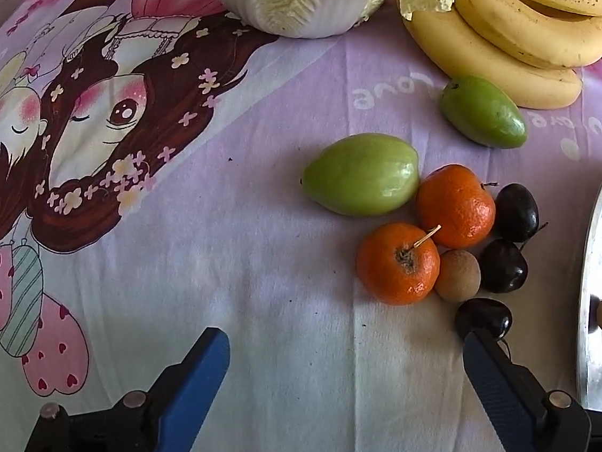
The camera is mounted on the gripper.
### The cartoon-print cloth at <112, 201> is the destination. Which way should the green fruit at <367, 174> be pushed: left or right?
left

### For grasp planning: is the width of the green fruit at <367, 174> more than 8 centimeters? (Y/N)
N

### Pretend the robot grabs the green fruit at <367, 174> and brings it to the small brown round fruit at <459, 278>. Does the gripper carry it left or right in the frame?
right

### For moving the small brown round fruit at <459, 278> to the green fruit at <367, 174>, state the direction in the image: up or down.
up

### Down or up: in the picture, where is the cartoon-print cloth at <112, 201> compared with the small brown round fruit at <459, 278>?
up

